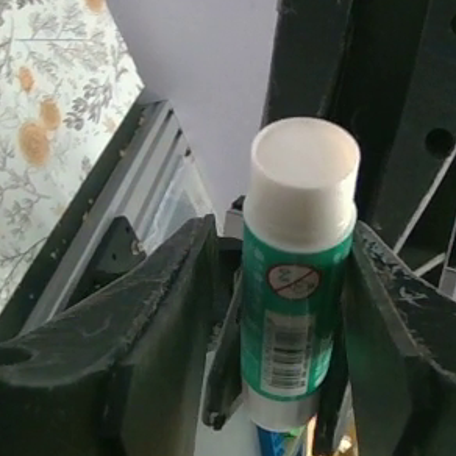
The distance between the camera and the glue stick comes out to 111 millimeters.
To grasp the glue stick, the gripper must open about 18 millimeters.
